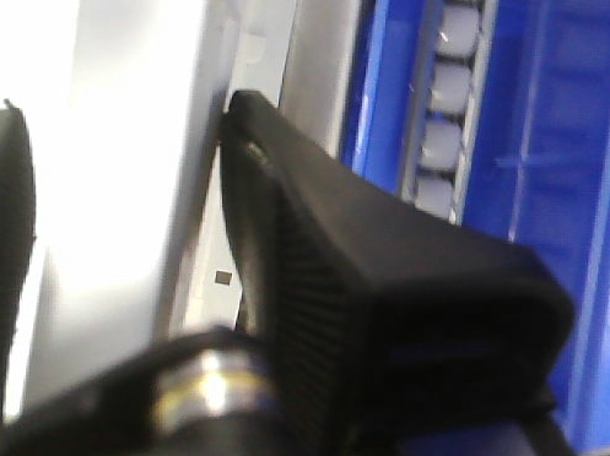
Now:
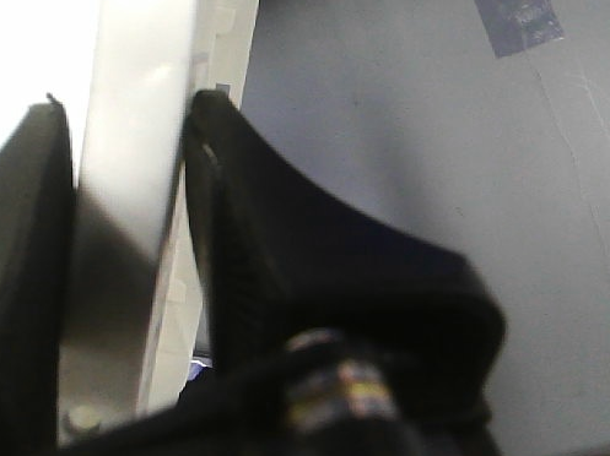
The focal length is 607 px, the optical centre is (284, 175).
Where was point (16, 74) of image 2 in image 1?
[20, 77]
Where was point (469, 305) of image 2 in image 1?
on the gripper
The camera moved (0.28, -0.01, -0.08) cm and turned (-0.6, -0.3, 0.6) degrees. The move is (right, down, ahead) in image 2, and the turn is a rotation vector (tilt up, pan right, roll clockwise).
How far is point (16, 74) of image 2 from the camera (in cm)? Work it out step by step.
In image 1: (20, 77)
Lens distortion: small
Corrected for the turn = (20, 77) rotated by (0.6, 0.3, -0.6) degrees = (22, 73)
Parallax in x = 22 - 16 = 6 px, too small to triangulate
Depth ≈ 25.8 cm
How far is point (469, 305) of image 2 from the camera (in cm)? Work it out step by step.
In image 1: it moves with the camera, so can't triangulate
Depth ≈ 6.3 cm
